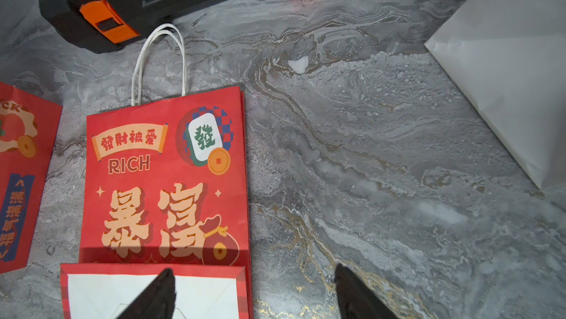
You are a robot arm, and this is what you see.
Along the approach axis only, how far from the fingertips to the red paper bag at (14,121) (cm)?
Around 18.5 centimeters to go.
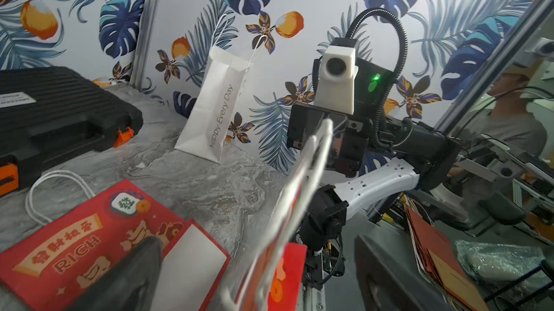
Along the approach axis only, how far from the fingertips to the red paper at (49,268) (cm)?
Around 11.9 centimeters to go.
